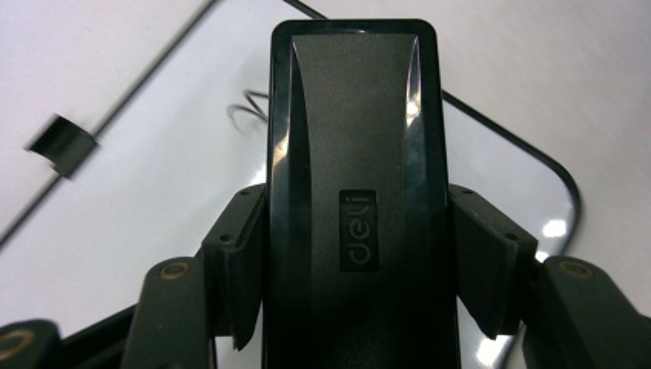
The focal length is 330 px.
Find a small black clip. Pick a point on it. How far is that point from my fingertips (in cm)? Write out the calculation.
Where the fingertips would meet: at (353, 206), depth ≈ 11.4 cm
Small black clip: at (62, 142), depth ≈ 12.4 cm
Forward = object depth - fingertip depth = 12.4 - 11.4 = 1.0 cm
Right of the fingertips ≈ -10.8 cm
Down from the fingertips ≈ -2.3 cm
Straight-line distance = √(forward² + right² + down²) = √(1.0² + (-10.8)² + (-2.3)²) = 11.1 cm
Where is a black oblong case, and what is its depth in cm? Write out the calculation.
Pixel: (356, 191)
Edge pixels: (267, 194), (446, 194)
Apparent size = 446 - 267 = 179 px
True size ≈ 4.3 cm
Depth = focal length × true size / apparent size = 330 × 4.3 / 179 = 7.9 cm
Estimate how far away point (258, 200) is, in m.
0.084
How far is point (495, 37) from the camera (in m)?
0.133
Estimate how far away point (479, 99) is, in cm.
12.8
